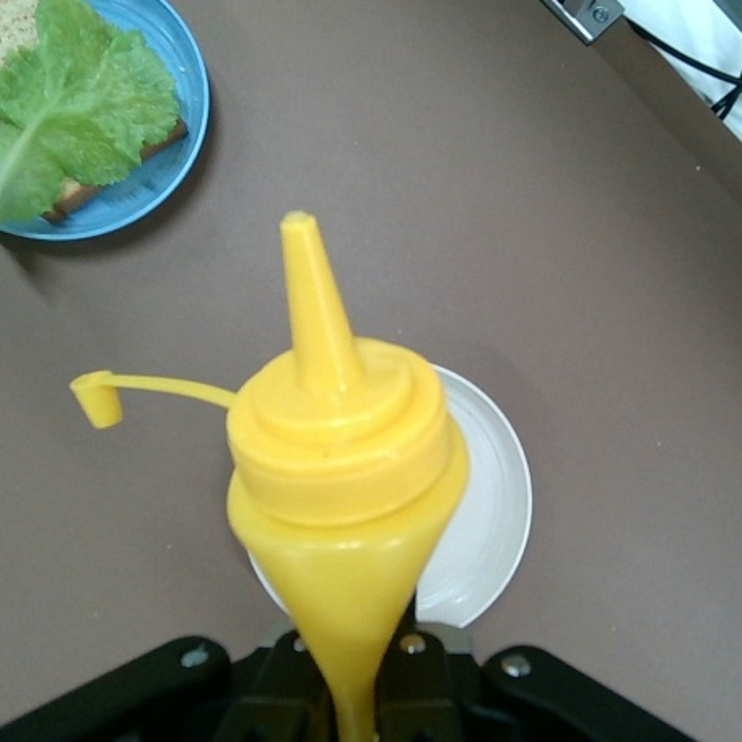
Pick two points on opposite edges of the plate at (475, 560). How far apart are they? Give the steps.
Real size ≈ 15.6 cm
Edges: (468, 622), (487, 395)
Apparent size = √((487 - 468)² + (622 - 395)²) = 228 px
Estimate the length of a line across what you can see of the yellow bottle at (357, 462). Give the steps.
Real size ≈ 4.0 cm
Edges: (247, 546), (445, 397)
Apparent size = √((445 - 247)² + (546 - 397)²) = 248 px
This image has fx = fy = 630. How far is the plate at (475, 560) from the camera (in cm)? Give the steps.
Depth = focal length × real size / apparent size = 630 × 15.6 / 228 = 43.1 cm
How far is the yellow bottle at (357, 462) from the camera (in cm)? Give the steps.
Depth = focal length × real size / apparent size = 630 × 4.0 / 248 = 10.2 cm
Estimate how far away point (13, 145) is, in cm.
38.5
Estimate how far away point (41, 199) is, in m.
0.40
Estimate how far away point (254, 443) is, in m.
0.10
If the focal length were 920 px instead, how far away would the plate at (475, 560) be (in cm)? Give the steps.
Depth = focal length × real size / apparent size = 920 × 15.6 / 228 = 62.9 cm
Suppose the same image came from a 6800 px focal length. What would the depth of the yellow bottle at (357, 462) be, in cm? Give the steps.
Depth = focal length × real size / apparent size = 6800 × 4.0 / 248 = 109.7 cm
